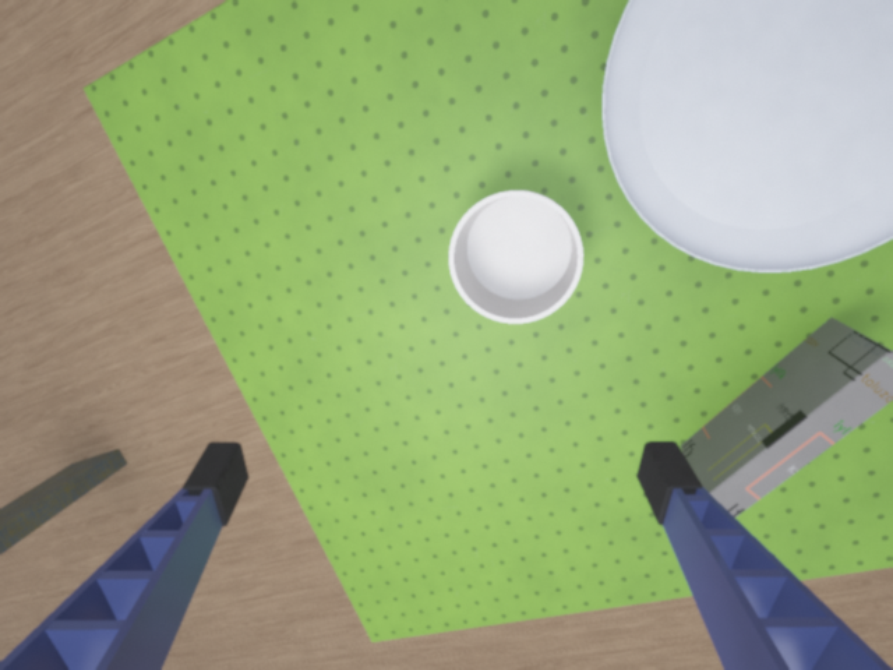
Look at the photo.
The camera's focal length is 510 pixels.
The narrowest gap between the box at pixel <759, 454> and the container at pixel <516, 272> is 6.5 inches.
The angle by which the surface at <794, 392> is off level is 90 degrees.
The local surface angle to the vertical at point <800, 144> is 90 degrees.
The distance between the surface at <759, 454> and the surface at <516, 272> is 8.4 inches.
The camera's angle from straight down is 22 degrees.
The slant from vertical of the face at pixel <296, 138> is 90 degrees.
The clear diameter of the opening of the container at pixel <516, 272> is 3.4 inches.
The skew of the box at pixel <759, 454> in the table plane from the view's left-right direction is 53 degrees.
